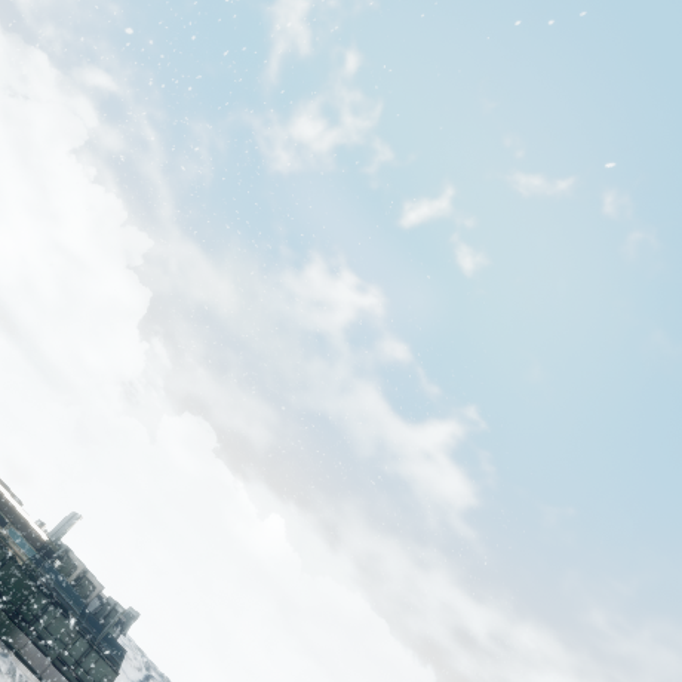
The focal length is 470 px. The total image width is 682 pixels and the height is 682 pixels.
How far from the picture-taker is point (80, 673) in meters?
27.8

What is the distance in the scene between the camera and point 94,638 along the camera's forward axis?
28822 mm

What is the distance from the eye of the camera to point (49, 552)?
29.6 metres

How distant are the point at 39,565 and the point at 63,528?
257 inches

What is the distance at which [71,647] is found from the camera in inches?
1088

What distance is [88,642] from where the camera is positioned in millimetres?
28207

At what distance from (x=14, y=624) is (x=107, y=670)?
241 inches

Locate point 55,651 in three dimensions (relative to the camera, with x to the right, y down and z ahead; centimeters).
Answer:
(-1619, 1701, 2709)

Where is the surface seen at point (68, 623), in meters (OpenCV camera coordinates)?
(-15.85, 15.85, 27.69)

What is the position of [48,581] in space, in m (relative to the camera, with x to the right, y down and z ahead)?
(-16.83, 13.35, 27.01)

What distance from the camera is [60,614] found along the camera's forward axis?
27459 mm

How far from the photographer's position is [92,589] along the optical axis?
99.7 feet

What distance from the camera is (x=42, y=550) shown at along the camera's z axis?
1148 inches

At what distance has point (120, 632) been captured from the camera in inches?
1600
